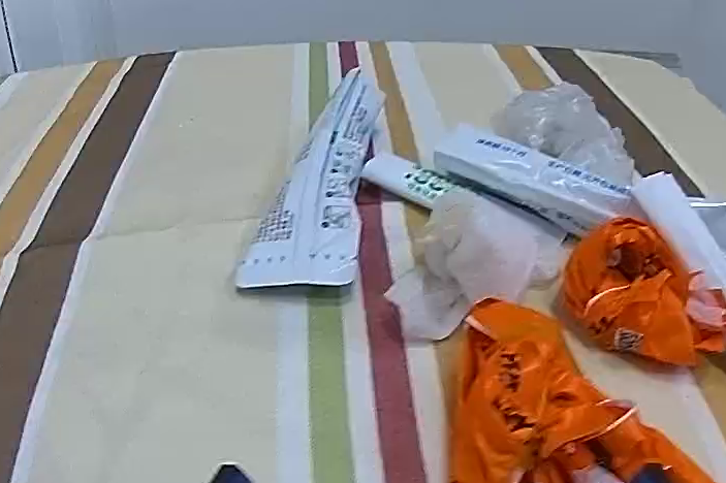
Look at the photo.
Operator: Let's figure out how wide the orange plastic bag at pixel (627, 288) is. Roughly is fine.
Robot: 53 mm
